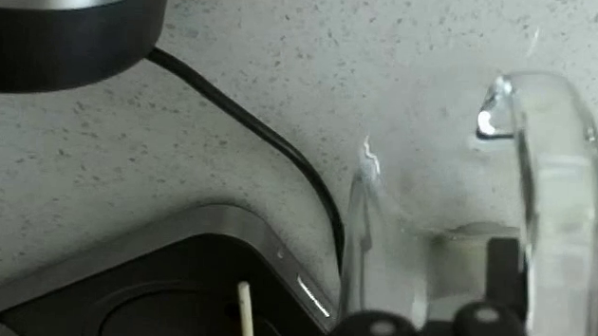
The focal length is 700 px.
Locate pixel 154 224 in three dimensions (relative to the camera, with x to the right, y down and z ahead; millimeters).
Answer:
(-83, 34, 429)

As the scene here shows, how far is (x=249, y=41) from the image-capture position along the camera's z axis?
0.366 metres

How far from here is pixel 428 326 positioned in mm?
127

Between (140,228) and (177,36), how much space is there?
0.433ft

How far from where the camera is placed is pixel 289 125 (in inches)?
15.43

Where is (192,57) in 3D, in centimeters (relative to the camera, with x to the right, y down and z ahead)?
(-5.3, -5.6, 37.5)

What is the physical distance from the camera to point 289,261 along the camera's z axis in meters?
0.431

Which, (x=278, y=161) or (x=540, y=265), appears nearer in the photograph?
(x=540, y=265)

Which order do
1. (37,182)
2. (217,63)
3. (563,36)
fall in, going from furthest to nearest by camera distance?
(37,182)
(217,63)
(563,36)

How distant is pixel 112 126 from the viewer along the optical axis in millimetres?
404

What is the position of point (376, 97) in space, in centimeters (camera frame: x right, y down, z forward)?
(4.2, -3.8, 37.6)

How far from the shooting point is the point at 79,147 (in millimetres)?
413

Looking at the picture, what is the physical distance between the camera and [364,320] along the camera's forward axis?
0.393 ft

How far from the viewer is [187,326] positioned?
44.5 cm

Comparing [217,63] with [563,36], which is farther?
[217,63]

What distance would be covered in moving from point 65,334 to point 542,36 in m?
0.334

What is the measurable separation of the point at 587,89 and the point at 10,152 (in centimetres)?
31.9

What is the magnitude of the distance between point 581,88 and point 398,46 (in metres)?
0.103

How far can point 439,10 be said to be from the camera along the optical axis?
0.345 metres

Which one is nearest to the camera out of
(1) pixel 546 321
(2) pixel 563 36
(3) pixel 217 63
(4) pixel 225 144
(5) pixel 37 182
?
(1) pixel 546 321

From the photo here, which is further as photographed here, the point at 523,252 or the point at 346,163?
the point at 346,163

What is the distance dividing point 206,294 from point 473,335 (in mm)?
325

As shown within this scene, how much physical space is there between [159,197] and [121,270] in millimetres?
47
